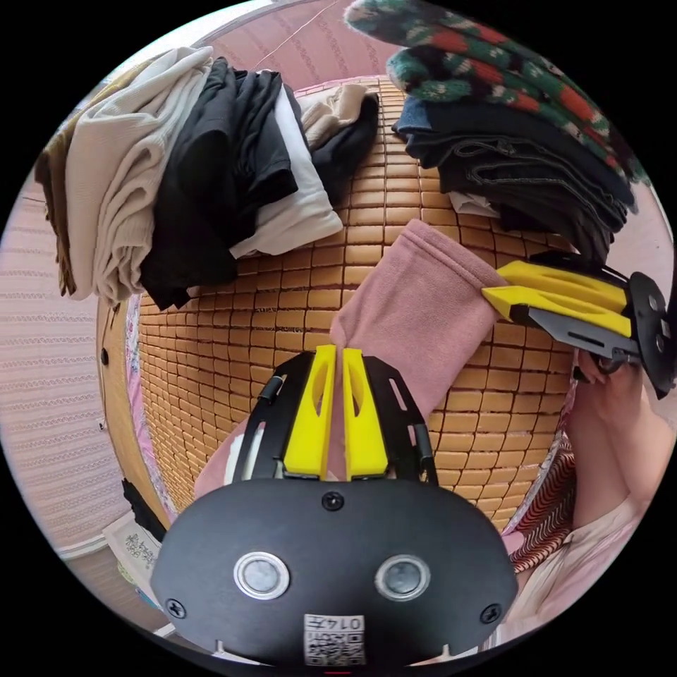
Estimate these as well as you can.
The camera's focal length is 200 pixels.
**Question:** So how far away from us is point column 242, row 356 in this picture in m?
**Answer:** 0.297 metres

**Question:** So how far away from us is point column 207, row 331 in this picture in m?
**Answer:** 0.321 metres

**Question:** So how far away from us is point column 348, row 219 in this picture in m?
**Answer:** 0.235 metres

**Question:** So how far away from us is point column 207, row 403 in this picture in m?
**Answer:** 0.331 metres

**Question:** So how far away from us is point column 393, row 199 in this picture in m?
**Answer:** 0.217 metres

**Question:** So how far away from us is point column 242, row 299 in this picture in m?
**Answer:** 0.292 metres

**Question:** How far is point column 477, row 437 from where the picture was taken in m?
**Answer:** 0.203 metres

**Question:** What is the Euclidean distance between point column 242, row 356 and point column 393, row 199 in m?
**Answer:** 0.322 metres

